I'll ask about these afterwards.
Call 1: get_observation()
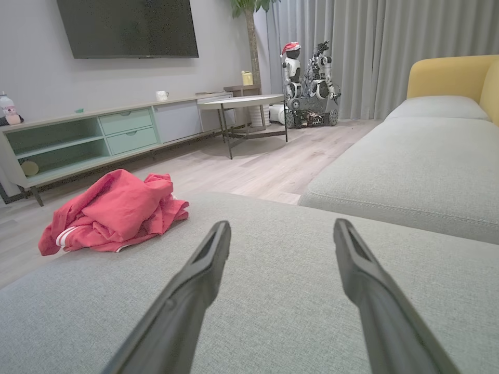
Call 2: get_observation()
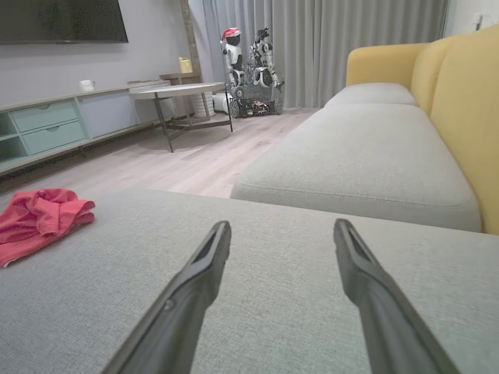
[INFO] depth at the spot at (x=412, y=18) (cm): 282
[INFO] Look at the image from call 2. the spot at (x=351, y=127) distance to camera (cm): 90
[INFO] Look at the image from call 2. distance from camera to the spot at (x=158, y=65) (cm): 322
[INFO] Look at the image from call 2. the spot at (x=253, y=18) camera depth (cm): 361
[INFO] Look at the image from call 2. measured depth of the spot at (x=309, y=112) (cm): 336
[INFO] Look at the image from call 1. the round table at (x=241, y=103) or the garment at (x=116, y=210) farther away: round table
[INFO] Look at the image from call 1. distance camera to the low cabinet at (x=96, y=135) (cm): 209
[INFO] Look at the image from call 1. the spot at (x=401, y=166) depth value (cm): 64
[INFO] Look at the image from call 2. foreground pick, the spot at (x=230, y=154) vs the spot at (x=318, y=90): spot at (x=230, y=154)
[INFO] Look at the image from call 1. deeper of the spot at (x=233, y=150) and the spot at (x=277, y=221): spot at (x=233, y=150)
